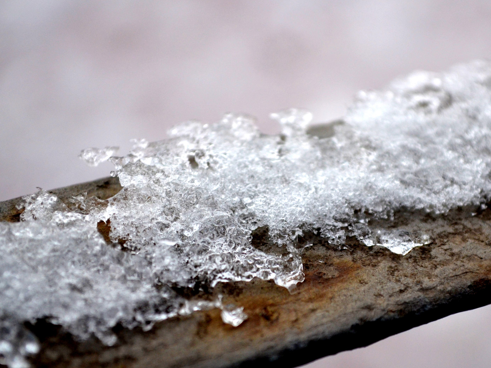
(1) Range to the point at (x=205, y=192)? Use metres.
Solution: about 0.136 metres
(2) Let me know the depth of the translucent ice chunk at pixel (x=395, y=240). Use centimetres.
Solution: about 13.3 centimetres
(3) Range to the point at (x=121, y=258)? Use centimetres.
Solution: about 12.1 centimetres
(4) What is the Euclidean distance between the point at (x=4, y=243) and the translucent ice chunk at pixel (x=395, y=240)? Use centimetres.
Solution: about 7.2 centimetres
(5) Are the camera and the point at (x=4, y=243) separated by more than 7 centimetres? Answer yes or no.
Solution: yes
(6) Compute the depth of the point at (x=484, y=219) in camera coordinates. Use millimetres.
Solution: about 139 millimetres
